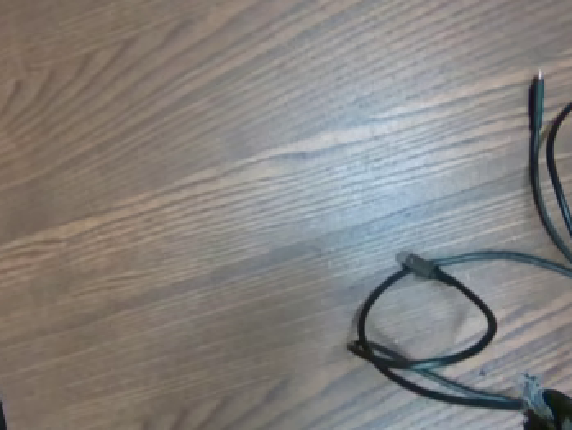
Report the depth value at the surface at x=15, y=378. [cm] 40.3 cm
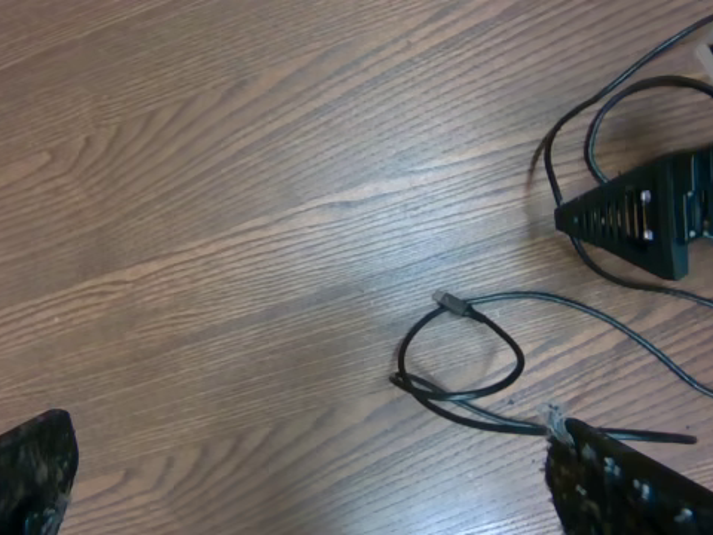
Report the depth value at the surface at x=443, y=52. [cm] 40.4 cm
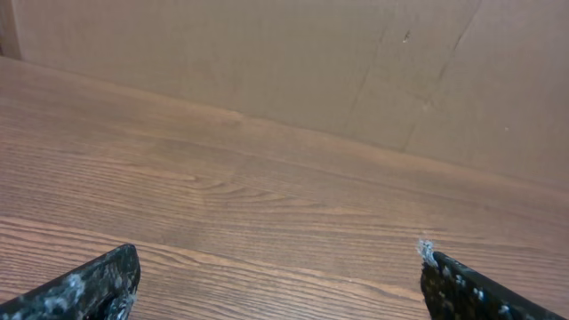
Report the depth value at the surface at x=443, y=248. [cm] 39.2 cm
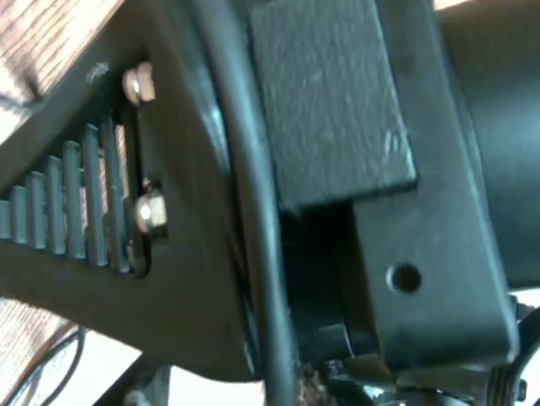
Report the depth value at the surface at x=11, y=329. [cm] 27.6 cm
